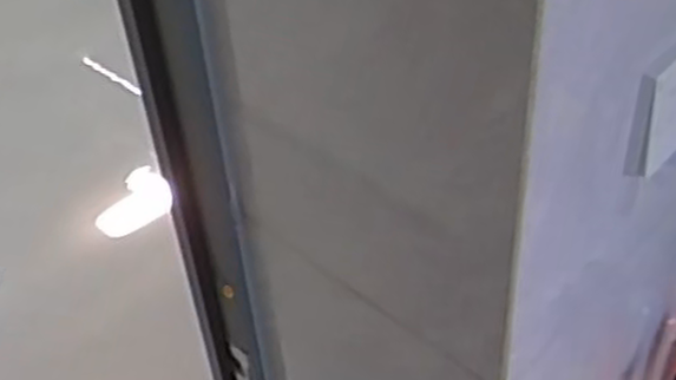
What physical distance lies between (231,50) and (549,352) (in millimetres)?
324

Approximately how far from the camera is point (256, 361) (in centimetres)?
91.2

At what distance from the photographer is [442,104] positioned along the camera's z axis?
0.503 meters

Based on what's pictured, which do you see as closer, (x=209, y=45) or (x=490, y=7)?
(x=490, y=7)

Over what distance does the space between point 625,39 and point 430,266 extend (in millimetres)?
206

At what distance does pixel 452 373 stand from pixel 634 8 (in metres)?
0.306

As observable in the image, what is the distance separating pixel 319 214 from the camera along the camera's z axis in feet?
2.246

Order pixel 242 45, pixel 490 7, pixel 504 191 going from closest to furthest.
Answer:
1. pixel 490 7
2. pixel 504 191
3. pixel 242 45

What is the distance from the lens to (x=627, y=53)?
0.519m

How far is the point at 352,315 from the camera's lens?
2.404 feet

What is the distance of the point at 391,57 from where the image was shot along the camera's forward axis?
1.685 feet

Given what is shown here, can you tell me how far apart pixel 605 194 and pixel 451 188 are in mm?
128

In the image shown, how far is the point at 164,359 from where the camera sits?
2.752 metres

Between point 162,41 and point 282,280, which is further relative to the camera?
point 282,280

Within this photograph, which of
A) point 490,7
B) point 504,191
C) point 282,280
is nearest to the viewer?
point 490,7

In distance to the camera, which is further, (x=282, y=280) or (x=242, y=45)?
(x=282, y=280)

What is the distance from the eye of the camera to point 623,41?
50.5cm

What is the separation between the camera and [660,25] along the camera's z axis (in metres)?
0.532

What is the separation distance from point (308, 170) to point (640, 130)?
0.779 feet

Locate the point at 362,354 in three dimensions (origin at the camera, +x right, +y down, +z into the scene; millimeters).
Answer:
(22, 135, 757)

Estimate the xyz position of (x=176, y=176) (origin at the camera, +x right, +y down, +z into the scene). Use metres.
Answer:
(-0.133, -0.012, 0.783)

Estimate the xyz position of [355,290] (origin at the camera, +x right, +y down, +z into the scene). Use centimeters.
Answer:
(1.5, 7.7, 70.8)

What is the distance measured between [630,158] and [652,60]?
7.9 cm
